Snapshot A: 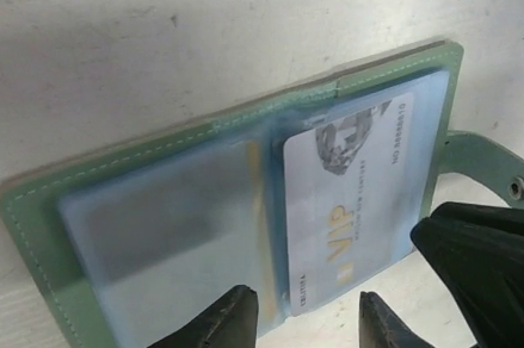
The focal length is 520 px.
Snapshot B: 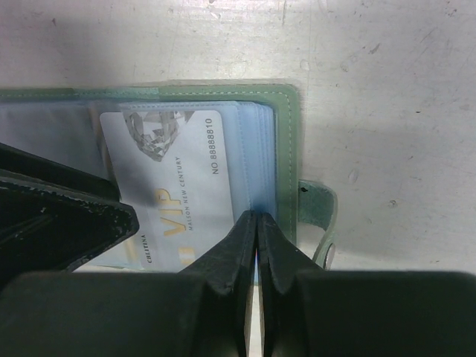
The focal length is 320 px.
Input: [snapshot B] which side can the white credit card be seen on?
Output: Left
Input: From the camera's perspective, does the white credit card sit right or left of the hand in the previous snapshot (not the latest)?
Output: Right
